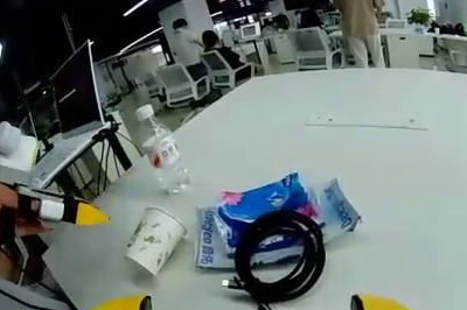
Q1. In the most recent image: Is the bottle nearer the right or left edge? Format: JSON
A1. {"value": "left"}

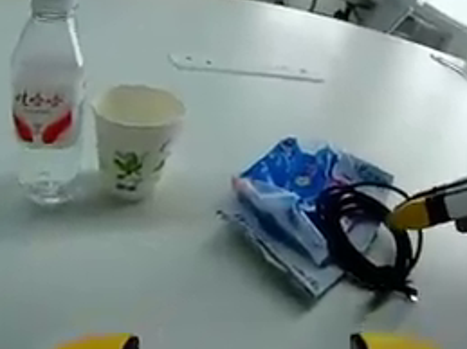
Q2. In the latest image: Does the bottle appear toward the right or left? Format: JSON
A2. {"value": "left"}

